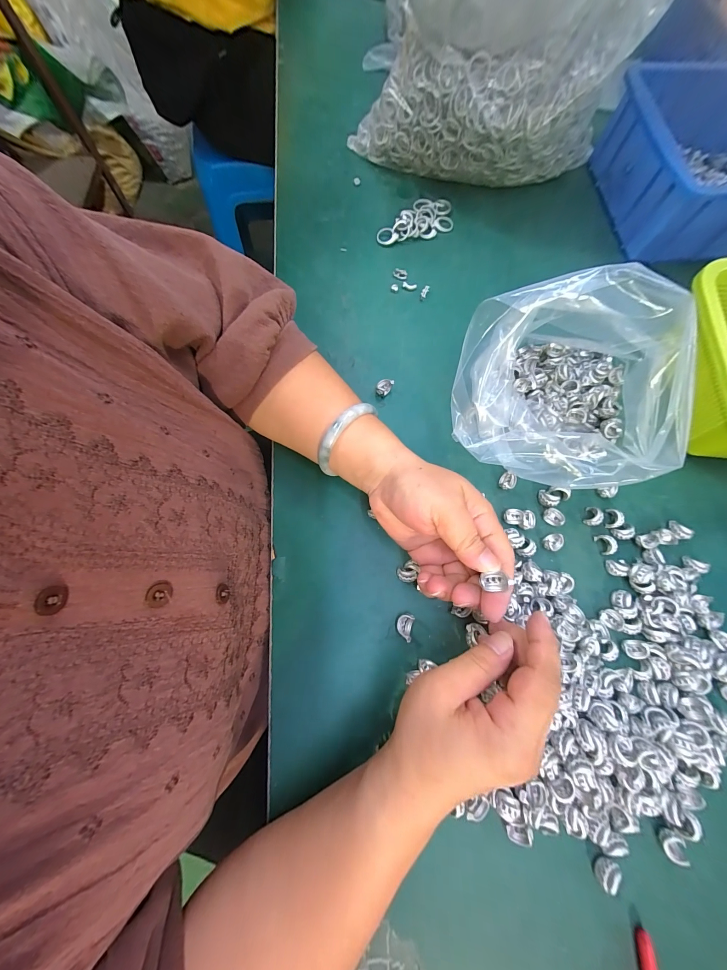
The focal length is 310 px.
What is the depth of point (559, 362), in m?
0.177
